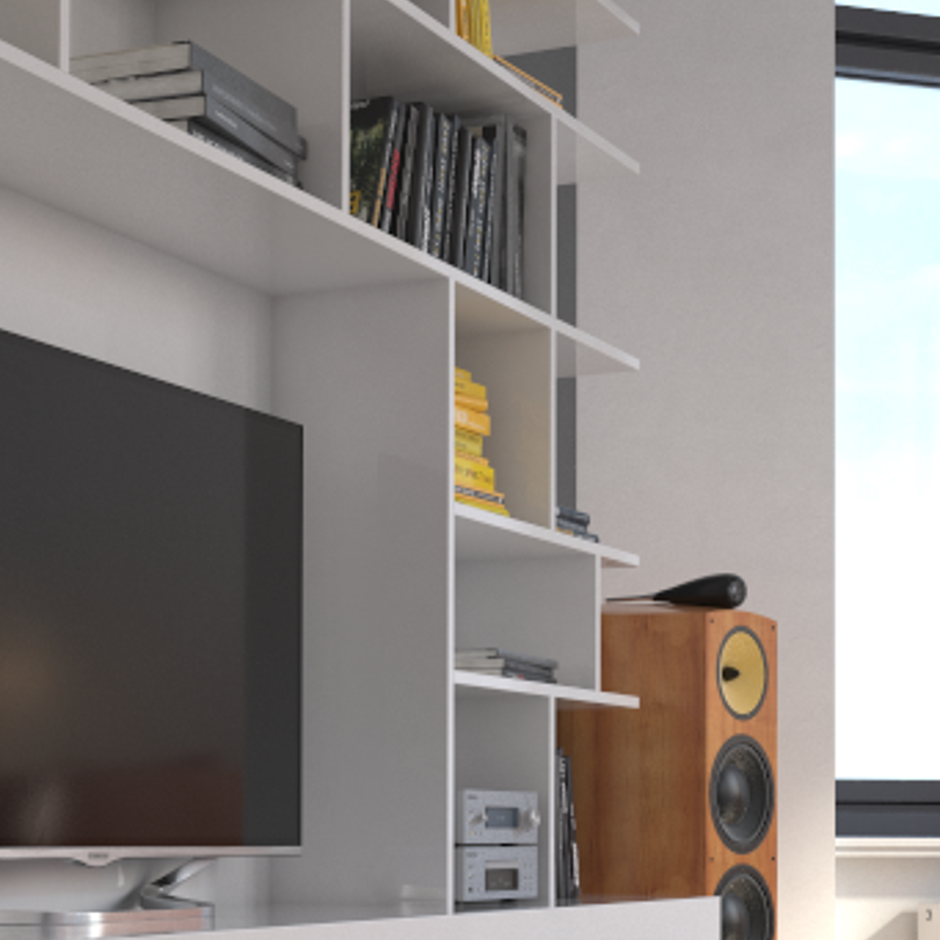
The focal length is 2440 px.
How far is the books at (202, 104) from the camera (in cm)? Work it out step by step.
Edges: (73, 59), (299, 172)
Physical size ≈ 33.3 cm
Size in the image = √((299 − 73)² + (172 − 59)²) = 253 px
Distance = focal length × physical size ÷ size in the image = 2440 × 33.3 ÷ 253 = 321.2 cm
